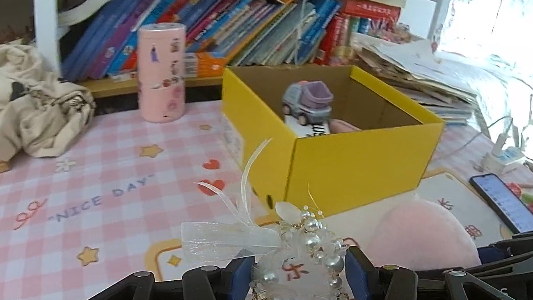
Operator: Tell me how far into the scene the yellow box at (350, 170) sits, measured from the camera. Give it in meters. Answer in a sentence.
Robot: The range from the camera to the yellow box at (350, 170) is 0.341 m.
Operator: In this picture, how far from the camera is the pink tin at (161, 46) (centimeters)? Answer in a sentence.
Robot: The z-distance from the camera to the pink tin at (161, 46) is 41.3 cm.
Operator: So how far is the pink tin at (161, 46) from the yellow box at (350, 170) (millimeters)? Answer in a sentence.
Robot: A straight line from the pink tin at (161, 46) to the yellow box at (350, 170) would be 348 mm long.
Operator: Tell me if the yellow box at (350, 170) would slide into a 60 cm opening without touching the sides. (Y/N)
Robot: Y
